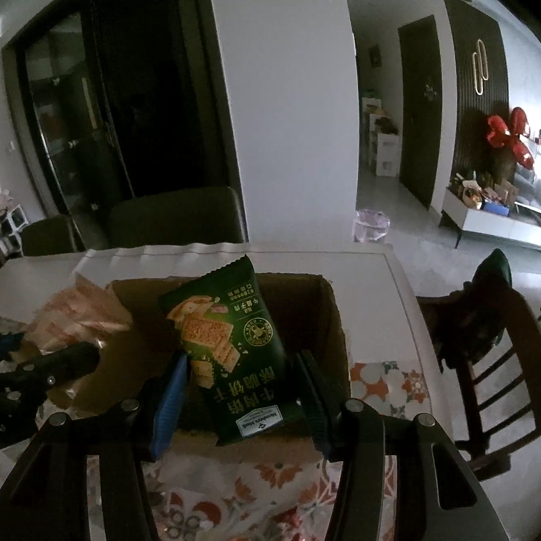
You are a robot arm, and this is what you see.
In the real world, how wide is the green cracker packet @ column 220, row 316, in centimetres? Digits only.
4.3
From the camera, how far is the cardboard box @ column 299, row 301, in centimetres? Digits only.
24.9
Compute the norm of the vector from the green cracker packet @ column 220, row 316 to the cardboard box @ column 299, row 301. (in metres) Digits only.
0.146
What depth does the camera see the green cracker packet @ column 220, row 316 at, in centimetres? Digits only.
11.9
